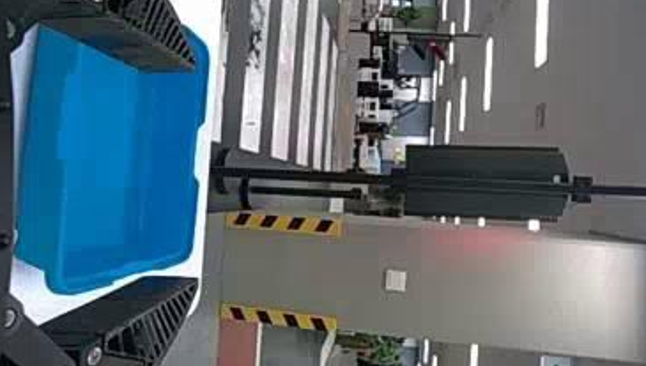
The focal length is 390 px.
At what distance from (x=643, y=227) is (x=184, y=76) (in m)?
2.909

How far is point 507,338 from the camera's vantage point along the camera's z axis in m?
2.322

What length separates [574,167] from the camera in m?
3.339

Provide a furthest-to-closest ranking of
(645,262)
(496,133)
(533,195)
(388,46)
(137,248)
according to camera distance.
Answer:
(388,46)
(496,133)
(645,262)
(533,195)
(137,248)

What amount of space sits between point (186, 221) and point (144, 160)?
10.9 centimetres

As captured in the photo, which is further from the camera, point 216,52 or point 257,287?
point 257,287

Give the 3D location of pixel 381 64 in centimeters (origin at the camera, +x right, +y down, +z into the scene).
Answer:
(136.7, -278.3, 887.2)

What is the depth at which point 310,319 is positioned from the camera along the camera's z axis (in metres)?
2.538

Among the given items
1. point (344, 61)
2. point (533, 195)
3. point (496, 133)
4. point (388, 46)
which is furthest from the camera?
point (388, 46)

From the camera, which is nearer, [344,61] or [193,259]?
[193,259]

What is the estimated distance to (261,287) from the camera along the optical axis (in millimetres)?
2596

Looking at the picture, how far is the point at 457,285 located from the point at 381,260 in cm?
49.3

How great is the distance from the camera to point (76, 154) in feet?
1.464

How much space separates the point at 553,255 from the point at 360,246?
1.176 meters

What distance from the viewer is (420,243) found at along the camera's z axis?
243.6cm

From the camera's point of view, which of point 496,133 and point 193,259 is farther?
point 496,133

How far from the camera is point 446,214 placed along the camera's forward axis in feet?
5.948

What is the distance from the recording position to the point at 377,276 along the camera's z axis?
247.1cm

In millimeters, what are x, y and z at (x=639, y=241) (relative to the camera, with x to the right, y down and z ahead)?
(1979, 365, 2329)

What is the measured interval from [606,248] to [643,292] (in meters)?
0.315

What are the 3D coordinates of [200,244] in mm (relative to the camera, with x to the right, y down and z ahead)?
(-236, 120, 756)

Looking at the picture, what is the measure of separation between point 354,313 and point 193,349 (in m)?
1.000

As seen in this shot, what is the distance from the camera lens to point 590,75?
3.150 m
